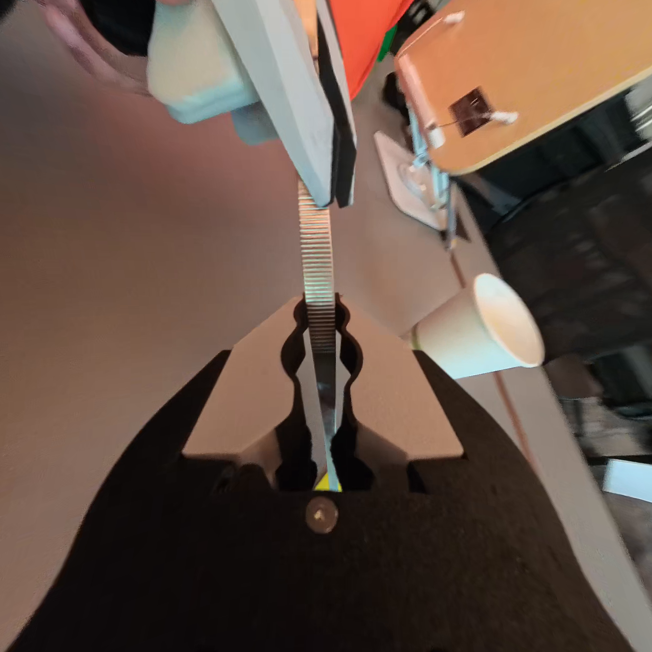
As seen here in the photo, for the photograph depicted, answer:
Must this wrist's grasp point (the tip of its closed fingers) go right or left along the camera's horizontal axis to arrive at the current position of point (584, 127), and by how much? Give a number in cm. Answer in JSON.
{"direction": "right", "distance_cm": 77.9}

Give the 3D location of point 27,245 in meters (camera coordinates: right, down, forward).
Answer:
(-0.185, -0.050, 0.170)

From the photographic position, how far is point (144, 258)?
0.205m

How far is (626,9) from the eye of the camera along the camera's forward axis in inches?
11.31

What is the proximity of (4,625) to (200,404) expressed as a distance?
0.141m

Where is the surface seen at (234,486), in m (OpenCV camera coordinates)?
(-0.020, 0.036, 0.060)

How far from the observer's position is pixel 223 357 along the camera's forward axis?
9.3 cm

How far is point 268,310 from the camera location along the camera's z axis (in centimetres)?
24.3

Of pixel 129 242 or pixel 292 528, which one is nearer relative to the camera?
pixel 292 528

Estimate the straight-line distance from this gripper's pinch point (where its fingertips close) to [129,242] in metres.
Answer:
0.162

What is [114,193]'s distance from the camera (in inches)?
8.46

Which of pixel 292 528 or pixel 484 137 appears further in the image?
pixel 484 137

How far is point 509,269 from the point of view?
85.2 centimetres

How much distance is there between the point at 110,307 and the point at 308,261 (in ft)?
0.486

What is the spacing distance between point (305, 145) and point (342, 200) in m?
0.036

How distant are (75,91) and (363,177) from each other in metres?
0.356

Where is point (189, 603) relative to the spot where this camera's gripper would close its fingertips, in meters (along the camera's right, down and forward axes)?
(-0.019, 0.056, -0.112)

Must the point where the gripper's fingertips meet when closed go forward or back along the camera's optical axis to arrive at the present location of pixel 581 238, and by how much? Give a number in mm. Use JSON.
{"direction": "forward", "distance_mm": 593}

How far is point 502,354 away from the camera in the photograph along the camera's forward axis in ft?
0.697

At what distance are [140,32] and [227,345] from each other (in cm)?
16.4

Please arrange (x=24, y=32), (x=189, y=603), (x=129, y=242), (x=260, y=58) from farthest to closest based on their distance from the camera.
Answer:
(x=24, y=32) > (x=129, y=242) > (x=260, y=58) > (x=189, y=603)

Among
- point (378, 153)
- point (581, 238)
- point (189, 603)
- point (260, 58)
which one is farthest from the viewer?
point (581, 238)

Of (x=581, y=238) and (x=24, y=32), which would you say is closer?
(x=24, y=32)

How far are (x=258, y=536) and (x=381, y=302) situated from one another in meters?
0.305

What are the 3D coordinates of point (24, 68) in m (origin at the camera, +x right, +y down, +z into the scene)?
(-0.243, -0.207, 0.220)

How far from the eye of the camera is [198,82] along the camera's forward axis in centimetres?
9.3

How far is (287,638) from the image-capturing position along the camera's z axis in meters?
0.037
